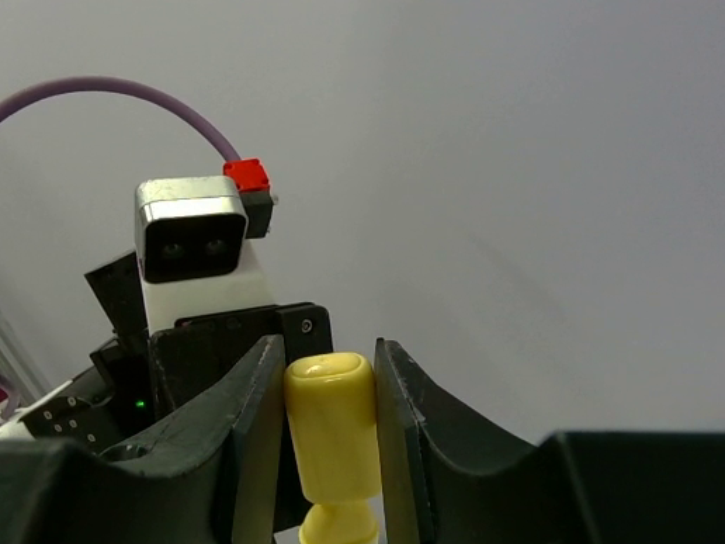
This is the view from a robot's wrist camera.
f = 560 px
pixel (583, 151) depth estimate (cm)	53.8
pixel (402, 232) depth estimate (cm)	58.4
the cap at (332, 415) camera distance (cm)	14.0
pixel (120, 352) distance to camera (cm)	31.4
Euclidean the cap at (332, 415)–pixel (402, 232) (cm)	45.3
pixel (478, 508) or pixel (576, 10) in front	pixel (478, 508)
